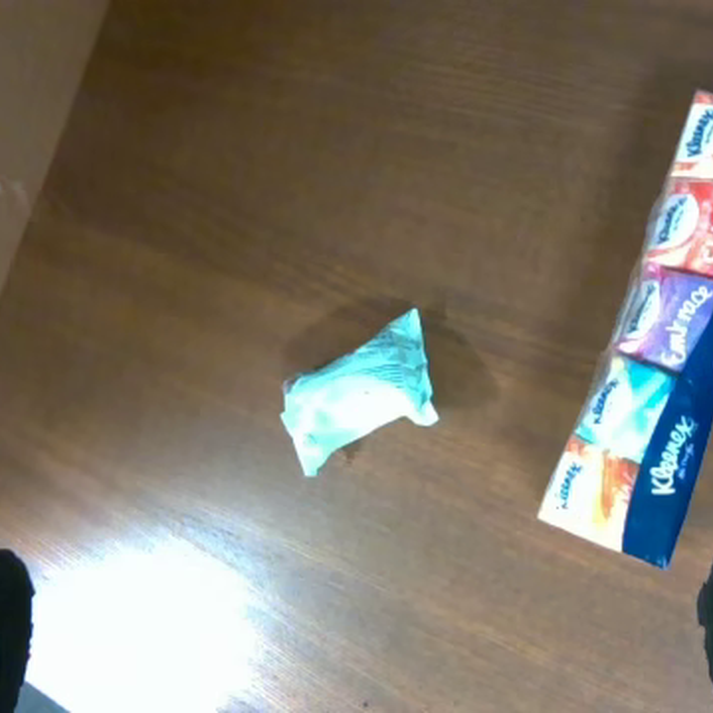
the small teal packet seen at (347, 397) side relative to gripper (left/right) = left
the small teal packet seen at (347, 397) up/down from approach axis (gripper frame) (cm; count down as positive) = 14.2
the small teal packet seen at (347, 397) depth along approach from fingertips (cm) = 30.6
